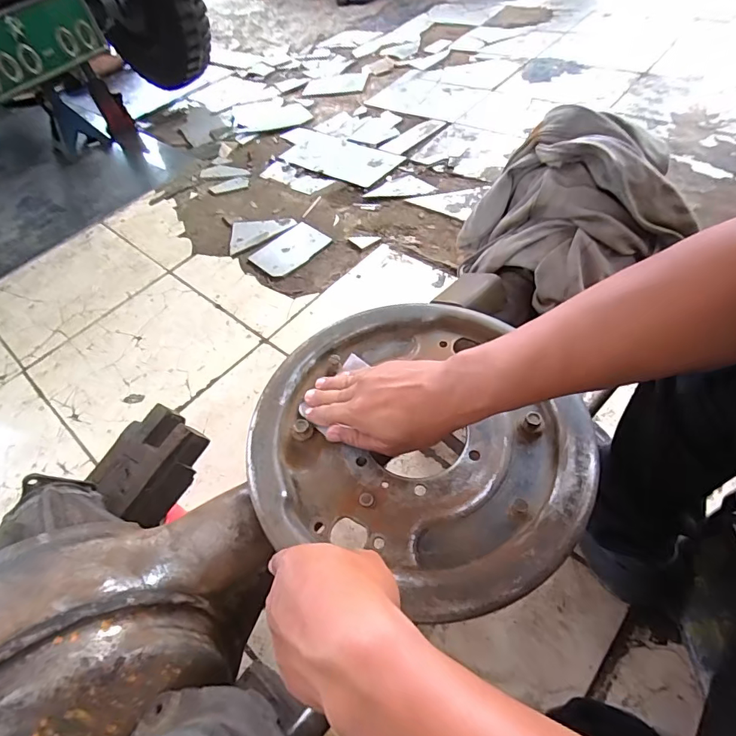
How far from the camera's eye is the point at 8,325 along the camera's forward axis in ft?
3.406

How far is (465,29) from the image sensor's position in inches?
69.15

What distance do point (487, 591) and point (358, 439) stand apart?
5.81 inches

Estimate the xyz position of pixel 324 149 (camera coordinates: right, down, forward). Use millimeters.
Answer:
(-136, -684, 1398)

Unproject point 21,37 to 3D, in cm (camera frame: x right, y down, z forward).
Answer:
(-70.9, -67.7, 91.3)

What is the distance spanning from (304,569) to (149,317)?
0.936 m

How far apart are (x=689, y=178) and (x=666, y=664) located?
1013 millimetres

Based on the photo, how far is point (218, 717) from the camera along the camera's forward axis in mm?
282

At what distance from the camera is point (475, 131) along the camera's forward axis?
1328mm

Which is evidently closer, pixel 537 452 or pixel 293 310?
pixel 537 452

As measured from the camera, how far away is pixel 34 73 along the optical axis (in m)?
0.955

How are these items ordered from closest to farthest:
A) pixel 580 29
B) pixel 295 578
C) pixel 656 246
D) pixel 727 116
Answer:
pixel 295 578 → pixel 656 246 → pixel 727 116 → pixel 580 29

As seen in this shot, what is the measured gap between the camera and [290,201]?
127.1 cm

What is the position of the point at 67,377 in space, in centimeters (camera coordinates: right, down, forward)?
(-63.5, 2.0, 94.1)

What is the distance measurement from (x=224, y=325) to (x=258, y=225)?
1.173 feet

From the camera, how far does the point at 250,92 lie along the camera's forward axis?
1.704 m

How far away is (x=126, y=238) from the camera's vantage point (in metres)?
1.212

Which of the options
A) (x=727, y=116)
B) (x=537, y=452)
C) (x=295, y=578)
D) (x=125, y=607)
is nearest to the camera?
(x=295, y=578)

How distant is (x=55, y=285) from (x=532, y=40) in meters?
1.738

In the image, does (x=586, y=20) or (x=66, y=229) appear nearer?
(x=66, y=229)

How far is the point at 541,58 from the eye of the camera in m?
1.509

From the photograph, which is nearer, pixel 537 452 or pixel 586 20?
pixel 537 452

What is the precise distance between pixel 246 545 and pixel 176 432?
0.853ft
